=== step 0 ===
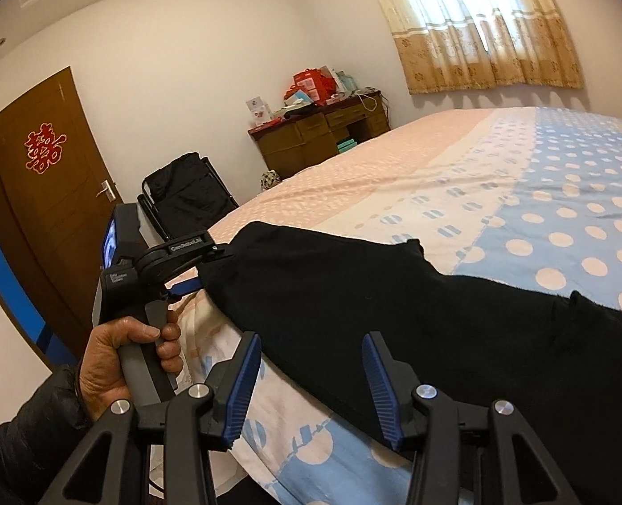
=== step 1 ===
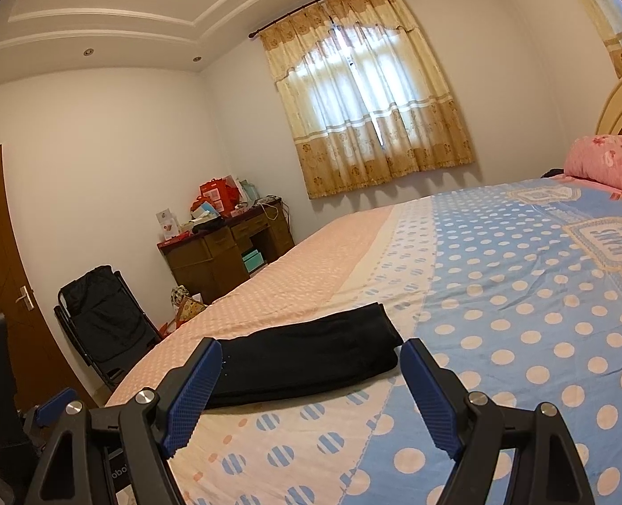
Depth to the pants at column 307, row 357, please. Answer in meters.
Looks like 0.36 metres.

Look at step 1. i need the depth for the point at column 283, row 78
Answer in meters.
That's 2.25 metres.

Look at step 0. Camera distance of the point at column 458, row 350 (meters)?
I'd estimate 0.16 metres.

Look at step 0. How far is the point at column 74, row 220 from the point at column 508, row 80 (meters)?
roughly 3.14 metres

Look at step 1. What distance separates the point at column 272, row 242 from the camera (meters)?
Somewhere near 2.53 metres.

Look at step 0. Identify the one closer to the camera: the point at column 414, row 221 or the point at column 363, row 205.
The point at column 414, row 221, it seems.

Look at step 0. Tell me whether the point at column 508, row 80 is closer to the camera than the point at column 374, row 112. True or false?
true

